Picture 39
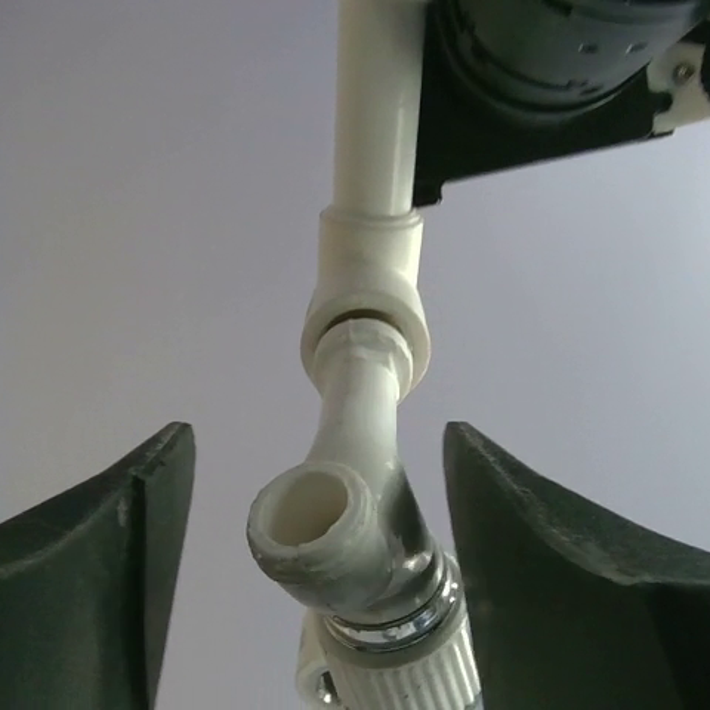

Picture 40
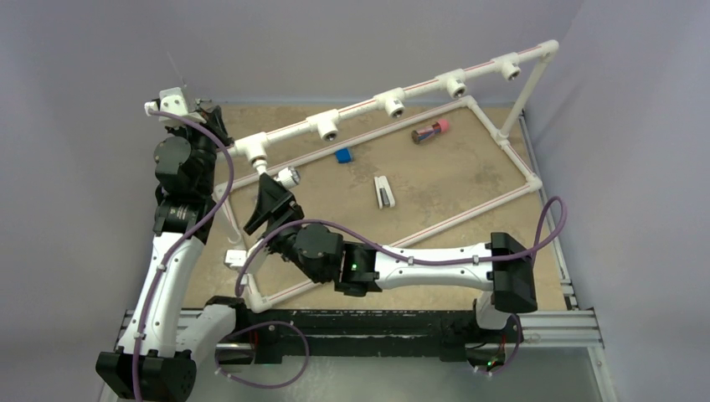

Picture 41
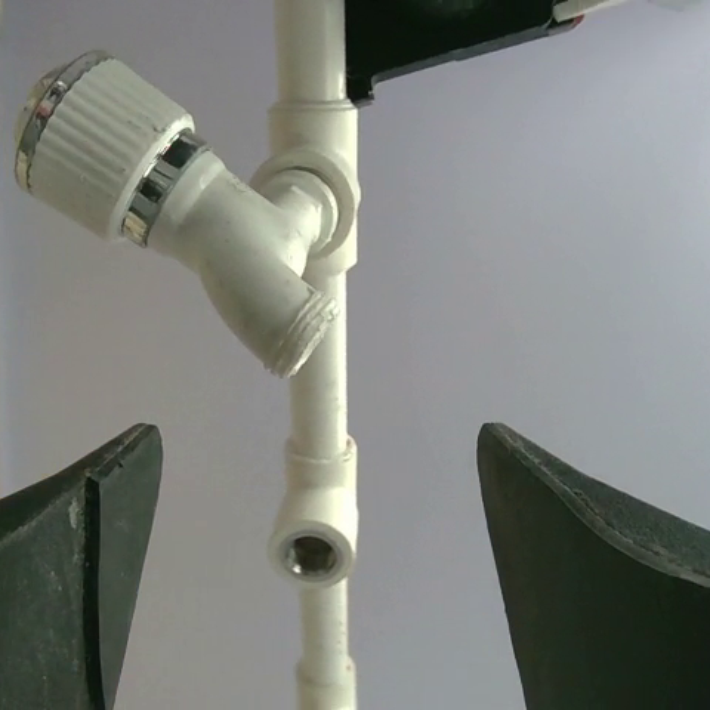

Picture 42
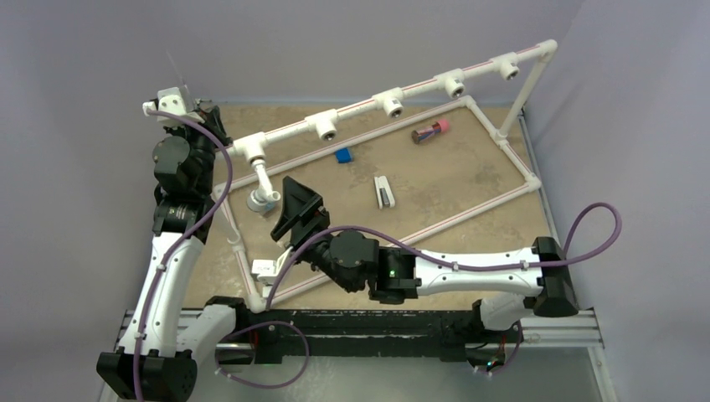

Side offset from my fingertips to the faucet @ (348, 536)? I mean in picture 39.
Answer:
Just about 5 mm to the right.
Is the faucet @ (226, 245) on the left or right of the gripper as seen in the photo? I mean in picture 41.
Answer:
Hmm, left.
